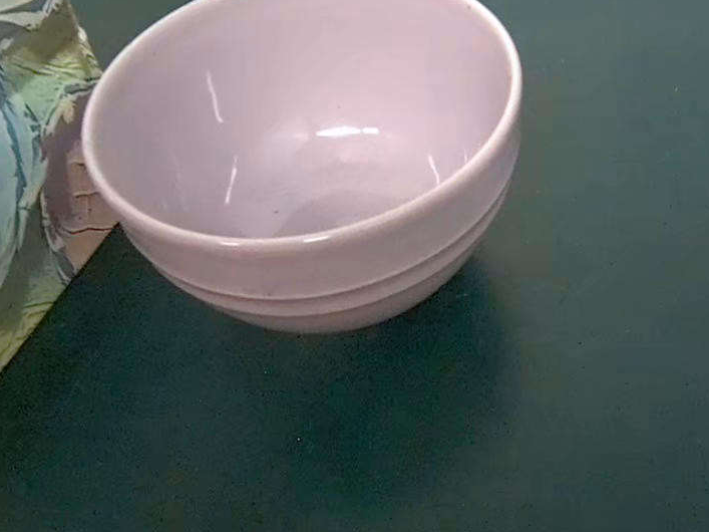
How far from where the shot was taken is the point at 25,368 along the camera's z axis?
0.227 m

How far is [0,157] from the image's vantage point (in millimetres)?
222

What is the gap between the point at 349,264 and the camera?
16.8 centimetres

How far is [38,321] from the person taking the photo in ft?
0.788

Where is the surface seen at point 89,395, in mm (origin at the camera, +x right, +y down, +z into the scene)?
(-78, 38, 216)

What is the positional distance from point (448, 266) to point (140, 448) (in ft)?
0.330

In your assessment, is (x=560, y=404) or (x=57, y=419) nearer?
(x=560, y=404)

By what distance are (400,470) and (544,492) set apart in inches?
1.54

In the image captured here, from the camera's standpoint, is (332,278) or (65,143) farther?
(65,143)

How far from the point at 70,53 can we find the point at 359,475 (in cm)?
15.9

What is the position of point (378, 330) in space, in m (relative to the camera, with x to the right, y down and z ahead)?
(0.009, 0.020, 0.214)

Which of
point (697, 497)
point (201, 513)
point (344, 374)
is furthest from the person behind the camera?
point (344, 374)

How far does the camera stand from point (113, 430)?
0.206 m

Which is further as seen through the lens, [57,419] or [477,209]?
[57,419]

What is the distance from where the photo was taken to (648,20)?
1.010 feet

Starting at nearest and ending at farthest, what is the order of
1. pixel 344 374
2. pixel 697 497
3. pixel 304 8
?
pixel 697 497 < pixel 344 374 < pixel 304 8

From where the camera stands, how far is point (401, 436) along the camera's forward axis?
190mm

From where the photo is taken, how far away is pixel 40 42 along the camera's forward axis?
229 millimetres

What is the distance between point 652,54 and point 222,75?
0.608ft

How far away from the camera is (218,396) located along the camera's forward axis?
0.208 m

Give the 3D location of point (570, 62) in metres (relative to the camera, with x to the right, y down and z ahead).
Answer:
(0.096, -0.082, 0.294)

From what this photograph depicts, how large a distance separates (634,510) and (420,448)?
0.059m

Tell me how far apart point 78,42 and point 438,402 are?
16.2 cm
